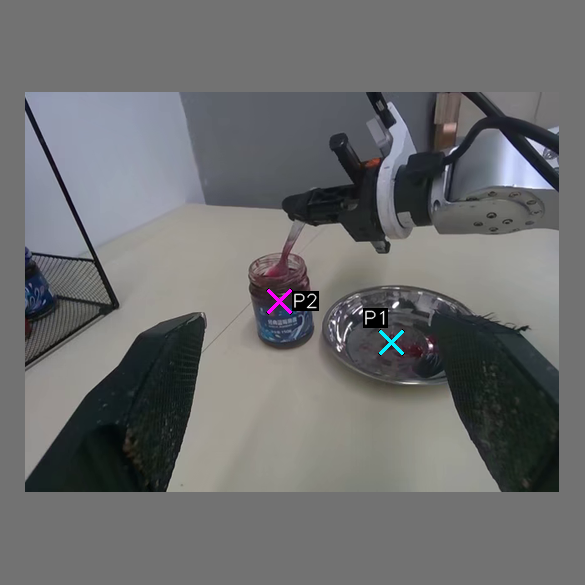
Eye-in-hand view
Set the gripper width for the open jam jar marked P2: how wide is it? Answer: about 5.1 centimeters
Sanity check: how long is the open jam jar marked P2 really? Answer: about 8.7 centimeters
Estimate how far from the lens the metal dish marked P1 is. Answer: about 29.8 centimeters
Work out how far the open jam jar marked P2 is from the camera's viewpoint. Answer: about 28.5 centimeters
